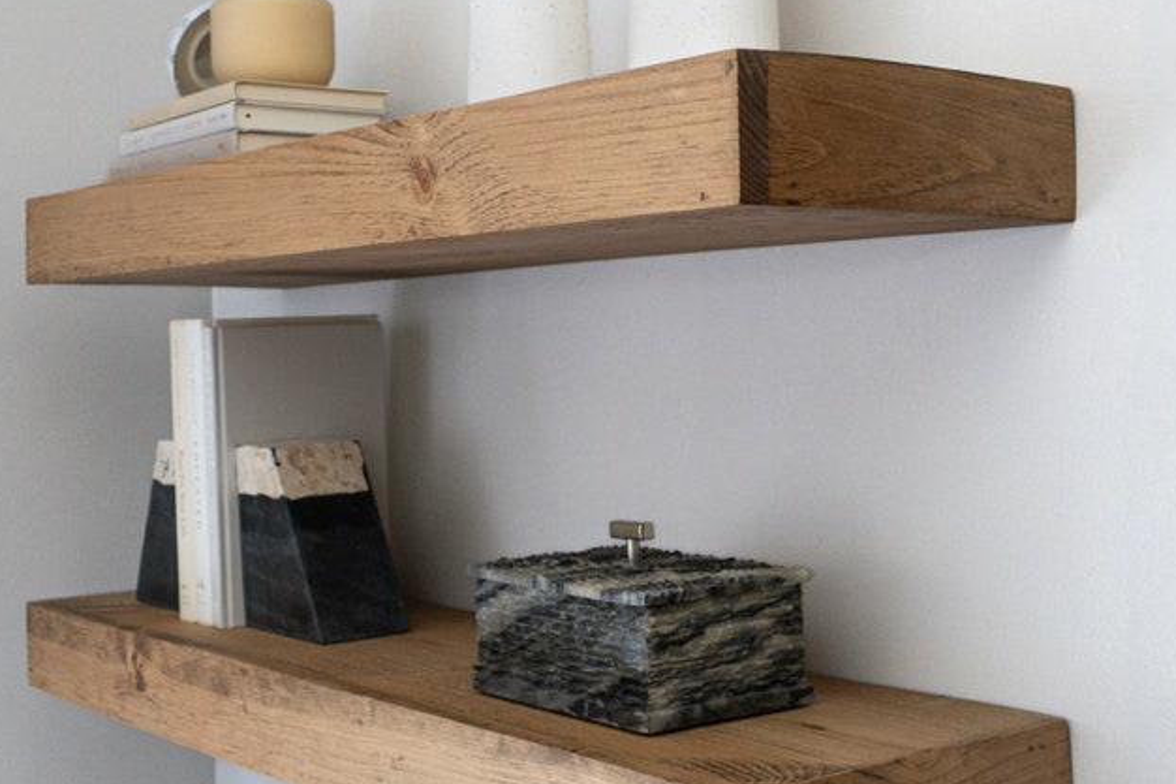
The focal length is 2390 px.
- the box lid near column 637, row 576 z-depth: 1.56 metres.
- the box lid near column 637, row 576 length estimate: 0.22 metres.
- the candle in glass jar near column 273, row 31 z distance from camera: 1.94 metres.
